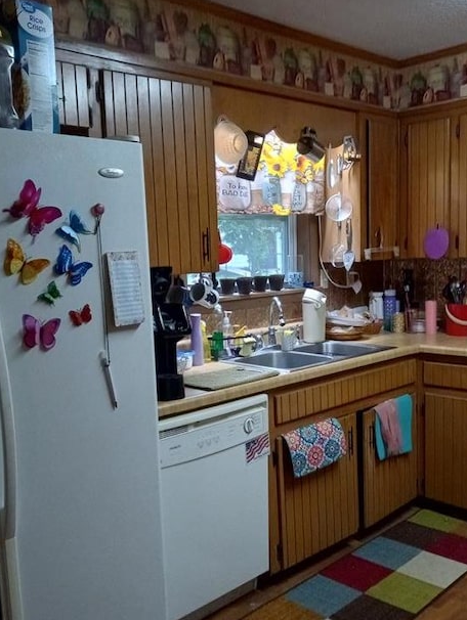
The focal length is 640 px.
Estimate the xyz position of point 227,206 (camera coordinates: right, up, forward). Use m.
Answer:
(-0.03, 0.50, 3.09)

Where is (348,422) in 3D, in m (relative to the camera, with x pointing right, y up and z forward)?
(0.53, -0.51, 2.89)

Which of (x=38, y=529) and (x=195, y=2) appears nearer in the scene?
(x=38, y=529)

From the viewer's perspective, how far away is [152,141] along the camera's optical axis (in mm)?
2538

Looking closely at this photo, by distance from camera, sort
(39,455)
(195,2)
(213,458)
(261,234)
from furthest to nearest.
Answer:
(261,234), (195,2), (213,458), (39,455)

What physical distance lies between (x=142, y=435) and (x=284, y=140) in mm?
1848

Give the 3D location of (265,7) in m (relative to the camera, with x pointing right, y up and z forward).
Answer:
(0.15, 1.35, 2.91)

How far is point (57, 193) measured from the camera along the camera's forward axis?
1.67 metres

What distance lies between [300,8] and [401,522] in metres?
2.52

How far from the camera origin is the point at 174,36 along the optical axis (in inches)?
109

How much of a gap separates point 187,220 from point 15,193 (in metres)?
1.14

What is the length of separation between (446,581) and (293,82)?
2436mm

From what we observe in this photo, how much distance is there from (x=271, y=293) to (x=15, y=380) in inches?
78.4

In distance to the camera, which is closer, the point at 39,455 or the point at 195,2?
the point at 39,455

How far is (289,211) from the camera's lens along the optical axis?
11.0ft

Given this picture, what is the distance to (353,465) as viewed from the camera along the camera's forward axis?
2934 millimetres

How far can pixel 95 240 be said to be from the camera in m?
1.76

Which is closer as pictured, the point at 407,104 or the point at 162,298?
the point at 162,298

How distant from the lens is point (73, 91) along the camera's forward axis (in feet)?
7.66

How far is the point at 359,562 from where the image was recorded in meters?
2.81

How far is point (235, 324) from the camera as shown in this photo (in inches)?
128

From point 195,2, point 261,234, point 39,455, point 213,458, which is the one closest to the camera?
point 39,455

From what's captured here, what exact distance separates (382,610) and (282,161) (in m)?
2.14
